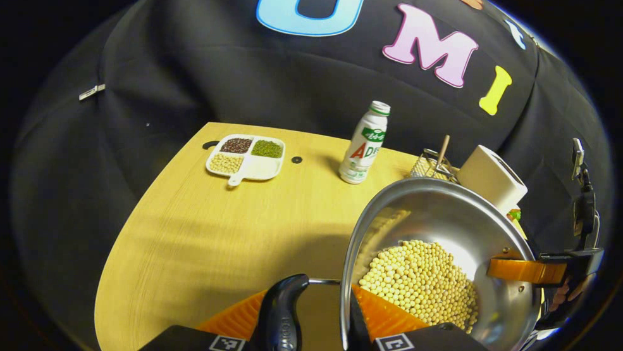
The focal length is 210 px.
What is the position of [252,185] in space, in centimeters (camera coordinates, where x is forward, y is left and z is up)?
(37.9, 11.5, -2.1)

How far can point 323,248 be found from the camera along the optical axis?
296 mm

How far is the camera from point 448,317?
0.122m

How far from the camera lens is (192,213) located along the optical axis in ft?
0.969

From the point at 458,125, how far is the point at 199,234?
0.903m

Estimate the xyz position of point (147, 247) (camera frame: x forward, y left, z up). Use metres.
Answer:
(0.216, 0.256, -0.116)

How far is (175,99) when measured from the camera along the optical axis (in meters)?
0.487

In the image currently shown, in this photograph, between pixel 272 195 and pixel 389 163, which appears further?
pixel 389 163

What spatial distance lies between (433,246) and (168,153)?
0.784 metres

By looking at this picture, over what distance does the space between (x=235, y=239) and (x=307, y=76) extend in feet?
1.699

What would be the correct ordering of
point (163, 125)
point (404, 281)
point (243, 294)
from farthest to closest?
point (163, 125) > point (243, 294) > point (404, 281)

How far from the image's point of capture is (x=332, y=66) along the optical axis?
0.516m

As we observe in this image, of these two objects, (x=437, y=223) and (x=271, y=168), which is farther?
(x=271, y=168)

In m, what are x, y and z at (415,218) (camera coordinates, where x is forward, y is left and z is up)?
(0.205, -0.119, -0.053)

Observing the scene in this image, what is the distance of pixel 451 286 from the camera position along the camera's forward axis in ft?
0.520

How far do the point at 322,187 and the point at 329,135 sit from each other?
0.303 m

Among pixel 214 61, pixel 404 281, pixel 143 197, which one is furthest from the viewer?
pixel 214 61

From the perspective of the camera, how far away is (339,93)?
1.881ft

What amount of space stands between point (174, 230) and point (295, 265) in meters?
0.202

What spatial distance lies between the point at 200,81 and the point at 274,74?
0.219 m

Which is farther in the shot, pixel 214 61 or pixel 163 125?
pixel 163 125

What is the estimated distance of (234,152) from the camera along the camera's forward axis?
43.4 cm

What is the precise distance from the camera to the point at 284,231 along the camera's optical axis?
1.016 ft
